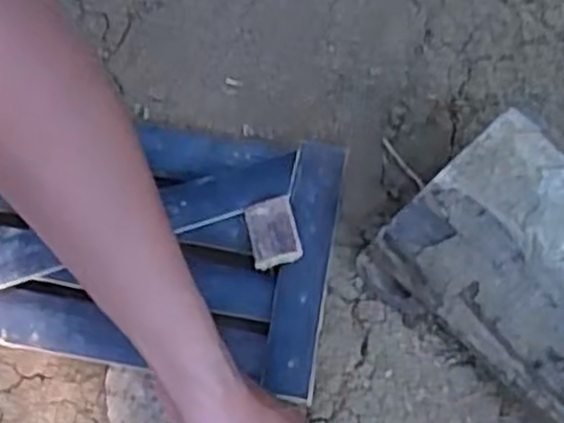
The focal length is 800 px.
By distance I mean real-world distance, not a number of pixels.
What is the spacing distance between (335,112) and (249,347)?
8.36 inches

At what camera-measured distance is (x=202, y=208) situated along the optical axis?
1.846 feet

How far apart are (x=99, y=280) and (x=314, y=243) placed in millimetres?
211

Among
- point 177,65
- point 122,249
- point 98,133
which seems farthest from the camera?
point 177,65

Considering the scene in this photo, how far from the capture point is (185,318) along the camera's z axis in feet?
1.316

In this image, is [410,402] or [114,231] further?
[410,402]

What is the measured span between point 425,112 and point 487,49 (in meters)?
0.079

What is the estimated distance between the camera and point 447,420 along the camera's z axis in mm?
556

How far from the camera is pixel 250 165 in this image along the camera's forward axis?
23.00 inches

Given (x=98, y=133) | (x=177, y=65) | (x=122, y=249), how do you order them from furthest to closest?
(x=177, y=65) → (x=122, y=249) → (x=98, y=133)

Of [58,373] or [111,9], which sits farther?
[111,9]

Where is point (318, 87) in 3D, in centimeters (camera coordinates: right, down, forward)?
(2.9, -10.0, 66.5)

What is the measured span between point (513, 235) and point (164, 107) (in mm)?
298

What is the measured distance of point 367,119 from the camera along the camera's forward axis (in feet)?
2.133

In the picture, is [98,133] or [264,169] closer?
[98,133]

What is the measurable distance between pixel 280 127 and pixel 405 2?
16.0cm

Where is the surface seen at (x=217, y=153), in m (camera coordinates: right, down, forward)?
(-0.048, -0.043, 0.592)

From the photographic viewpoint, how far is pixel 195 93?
0.655 m

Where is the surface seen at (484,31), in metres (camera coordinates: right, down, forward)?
(0.166, -0.147, 0.686)

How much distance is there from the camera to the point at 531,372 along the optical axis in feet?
1.663

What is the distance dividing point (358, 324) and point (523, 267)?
0.133 metres

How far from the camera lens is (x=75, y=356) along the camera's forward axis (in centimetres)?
53.6

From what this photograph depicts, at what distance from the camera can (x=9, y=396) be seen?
53.2 cm
